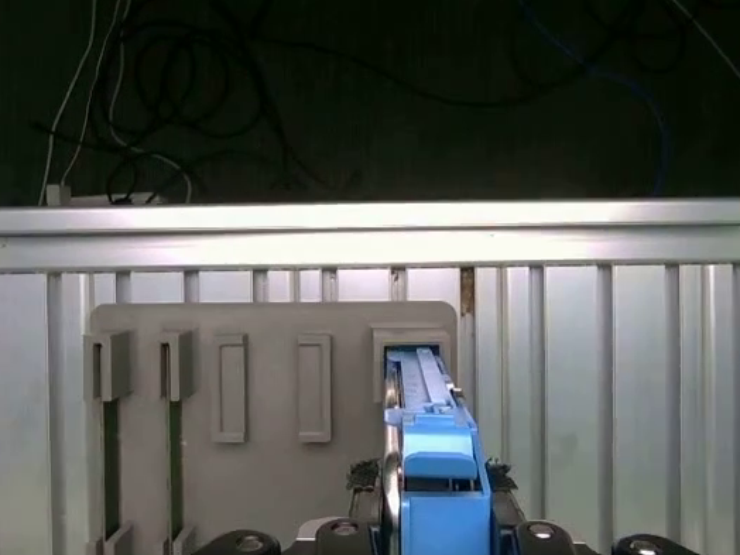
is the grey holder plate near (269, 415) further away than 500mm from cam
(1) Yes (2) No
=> (2) No
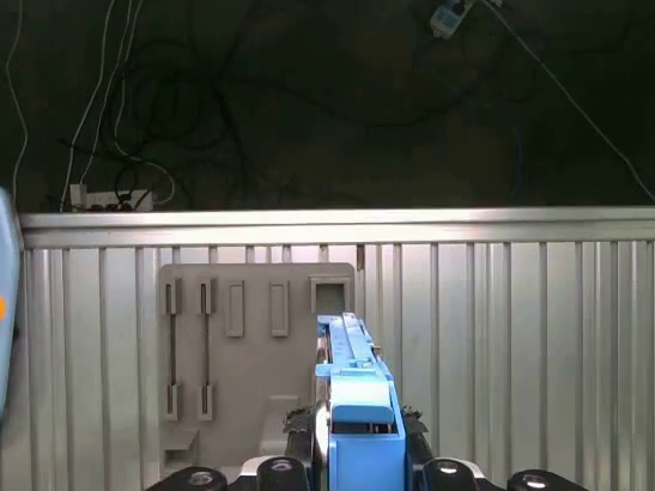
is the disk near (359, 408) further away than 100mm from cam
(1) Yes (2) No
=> (1) Yes
